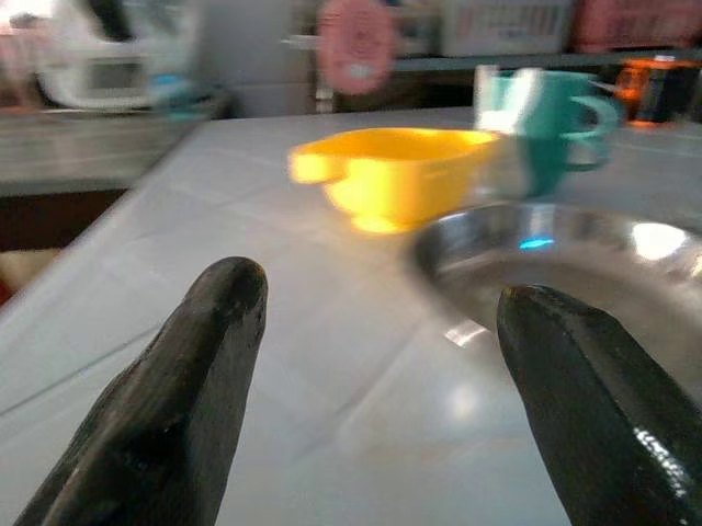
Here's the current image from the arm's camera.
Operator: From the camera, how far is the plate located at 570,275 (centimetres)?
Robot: 25.9
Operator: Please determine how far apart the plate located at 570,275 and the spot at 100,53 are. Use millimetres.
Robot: 947
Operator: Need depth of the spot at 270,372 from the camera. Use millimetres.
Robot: 199
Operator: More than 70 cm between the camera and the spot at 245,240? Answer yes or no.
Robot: No
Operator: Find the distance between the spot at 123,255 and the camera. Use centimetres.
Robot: 31.0
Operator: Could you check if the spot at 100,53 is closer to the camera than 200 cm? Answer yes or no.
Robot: Yes
